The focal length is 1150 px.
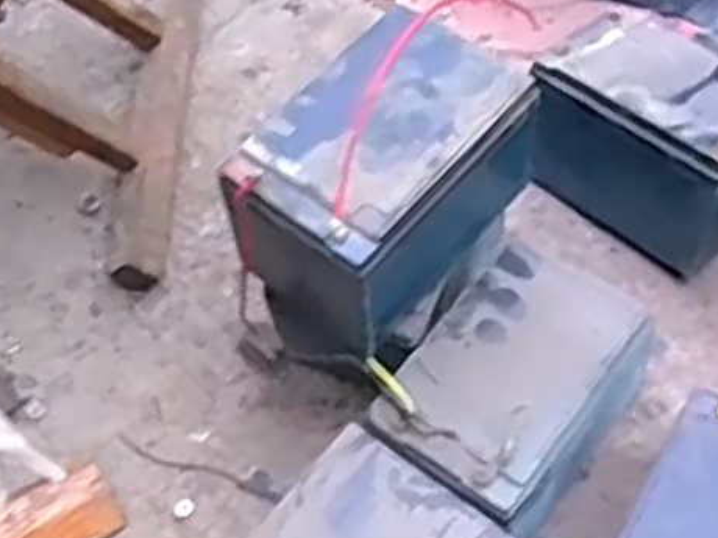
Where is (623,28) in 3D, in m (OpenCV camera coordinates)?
(0.177, -0.161, 0.762)

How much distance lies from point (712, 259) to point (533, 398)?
0.690 ft

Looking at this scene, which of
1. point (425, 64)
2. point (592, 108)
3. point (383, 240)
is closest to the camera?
point (383, 240)

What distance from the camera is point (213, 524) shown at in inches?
27.69

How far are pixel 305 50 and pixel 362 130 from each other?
323 mm

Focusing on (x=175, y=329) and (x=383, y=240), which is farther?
(x=175, y=329)

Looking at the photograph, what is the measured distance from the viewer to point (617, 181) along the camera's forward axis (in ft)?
2.450

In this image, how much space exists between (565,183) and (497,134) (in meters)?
0.208

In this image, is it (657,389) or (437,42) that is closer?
(437,42)

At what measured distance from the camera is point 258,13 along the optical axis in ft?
3.044

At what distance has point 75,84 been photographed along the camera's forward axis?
888 mm

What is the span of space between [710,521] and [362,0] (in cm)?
54.3

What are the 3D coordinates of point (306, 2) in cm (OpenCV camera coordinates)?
(-4.2, -21.7, 93.4)

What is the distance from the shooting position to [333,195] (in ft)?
1.868

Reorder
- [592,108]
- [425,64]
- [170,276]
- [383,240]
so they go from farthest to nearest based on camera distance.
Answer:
[170,276], [592,108], [425,64], [383,240]

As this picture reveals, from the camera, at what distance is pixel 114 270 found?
0.777m

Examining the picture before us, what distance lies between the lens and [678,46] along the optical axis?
2.479 ft

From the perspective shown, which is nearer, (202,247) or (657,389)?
(657,389)

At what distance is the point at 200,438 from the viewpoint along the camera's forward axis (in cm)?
73.3

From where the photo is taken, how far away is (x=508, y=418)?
0.601 meters

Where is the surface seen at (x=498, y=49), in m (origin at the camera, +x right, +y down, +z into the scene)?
(0.112, -0.176, 0.917)

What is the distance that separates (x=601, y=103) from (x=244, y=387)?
0.291 metres

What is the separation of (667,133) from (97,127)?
0.380 metres
